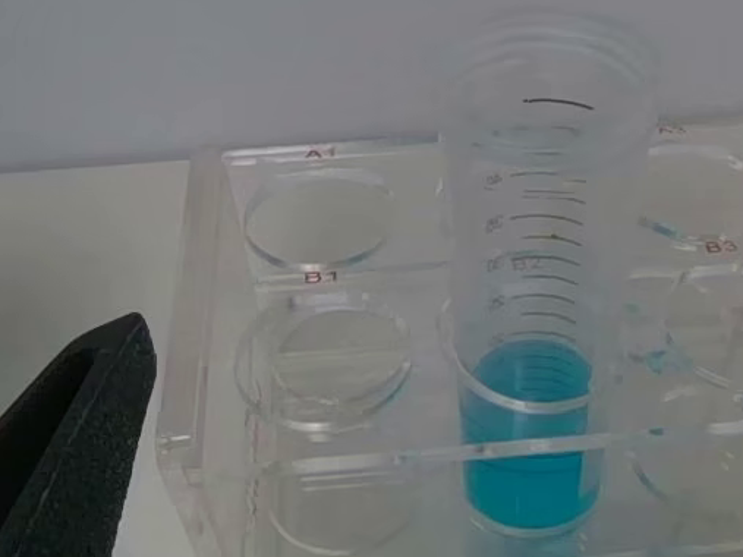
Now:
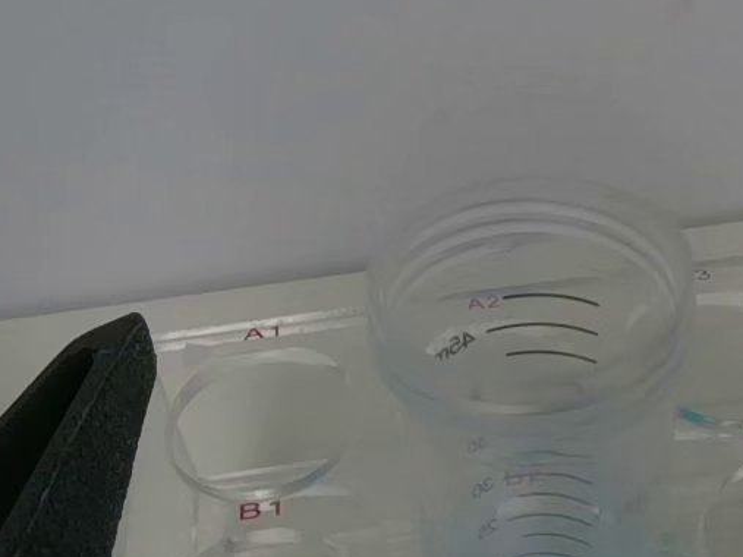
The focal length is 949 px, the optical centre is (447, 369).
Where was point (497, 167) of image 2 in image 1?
[506, 26]
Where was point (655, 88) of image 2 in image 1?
out of view
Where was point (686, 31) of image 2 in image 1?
out of view
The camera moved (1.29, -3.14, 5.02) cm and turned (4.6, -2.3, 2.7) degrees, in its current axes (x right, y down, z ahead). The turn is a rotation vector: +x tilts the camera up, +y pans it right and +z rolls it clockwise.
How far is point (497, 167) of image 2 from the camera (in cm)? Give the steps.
Match in image 1: (506, 26)
Lens distortion: small
With the camera's turn undone = (506, 26) rotated by (-4.6, 2.3, -2.7) degrees = (528, 106)
Parallax in y = 106 - 167 = -61 px
Pixels from centre = 106 - 369 = -263 px
Depth = (focal length · move down - pixels from centre · move ahead) / parallax = (949 · (-3.14) - (-263) · 5.02) / (-61) = (-2979.86 - (-1320.26)) / (-61) = -1659.6 / (-61) = 27.2 cm
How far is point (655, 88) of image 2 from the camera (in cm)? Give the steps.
Match in image 1: out of view, so can't triangulate
Estimated depth ≈ 25.4 cm
